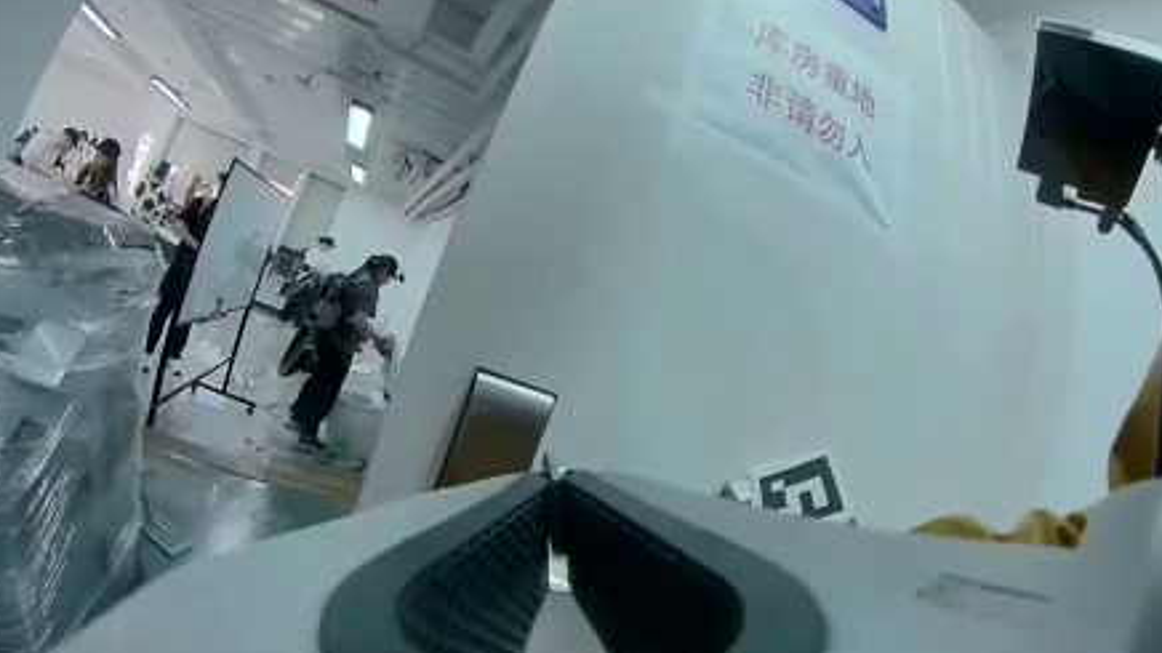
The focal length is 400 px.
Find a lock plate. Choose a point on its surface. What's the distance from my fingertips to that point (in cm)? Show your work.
Where the fingertips would meet: at (566, 464), depth ~ 11.0 cm
Lock plate: at (494, 425), depth ~ 30.4 cm
Ahead = object depth - fingertip depth = 30.4 - 11.0 = 19.4 cm
Right of the fingertips ~ -4.3 cm
Down from the fingertips ~ 6.1 cm
Total distance = sqrt(ahead**2 + right**2 + down**2) = sqrt(19.4**2 + (-4.3)**2 + 6.1**2) = 20.8 cm
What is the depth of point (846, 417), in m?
0.357
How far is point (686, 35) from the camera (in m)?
0.355
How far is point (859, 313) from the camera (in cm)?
36.5
